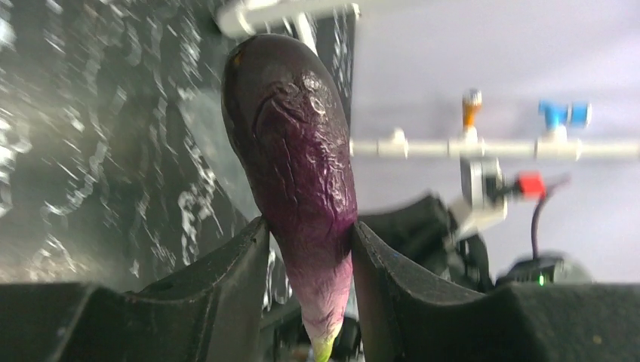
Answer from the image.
In terms of depth, which comes first from the camera: the spot at <283, 62> or the spot at <438, 185>? the spot at <283, 62>
Out of the spot at <217, 268> and the spot at <561, 179>, which is closer in? the spot at <217, 268>
please estimate depth for the spot at <325, 159>
Give it in cm. ~12.0 centimetres
Could you estimate how far the spot at <199, 77> is from the camera? Give it in cm. ~43.1 centimetres
How far is the spot at <309, 127> from where the picture was taken? Give it in cm. ~11.4 centimetres
